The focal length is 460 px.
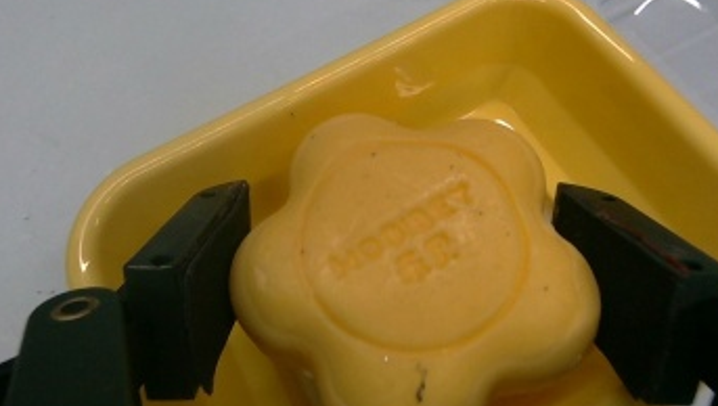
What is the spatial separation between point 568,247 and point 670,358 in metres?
0.02

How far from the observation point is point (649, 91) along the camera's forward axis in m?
0.10

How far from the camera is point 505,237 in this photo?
7.7 cm

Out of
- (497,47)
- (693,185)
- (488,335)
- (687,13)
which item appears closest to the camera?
(488,335)

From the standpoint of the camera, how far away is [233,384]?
0.10 m

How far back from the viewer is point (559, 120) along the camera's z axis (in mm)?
117

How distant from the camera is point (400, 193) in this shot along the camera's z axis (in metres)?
0.08

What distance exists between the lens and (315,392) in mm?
79

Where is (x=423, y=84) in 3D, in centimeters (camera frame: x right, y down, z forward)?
(1.7, -3.0, 11.5)

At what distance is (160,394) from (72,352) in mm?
17

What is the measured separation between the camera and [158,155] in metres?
0.10

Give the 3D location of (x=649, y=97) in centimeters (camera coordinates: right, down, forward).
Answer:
(6.2, -2.3, 9.7)

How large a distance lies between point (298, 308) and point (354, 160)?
0.092 ft

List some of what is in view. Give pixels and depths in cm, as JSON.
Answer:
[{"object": "yellow dish", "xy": [541, 30], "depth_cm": 11.0}, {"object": "yellow flower-shaped soap", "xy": [415, 271], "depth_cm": 7.5}]

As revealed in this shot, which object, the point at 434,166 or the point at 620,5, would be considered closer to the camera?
the point at 434,166

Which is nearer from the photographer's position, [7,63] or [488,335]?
[488,335]

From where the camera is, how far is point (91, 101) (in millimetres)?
147

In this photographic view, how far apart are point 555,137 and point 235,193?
82 mm
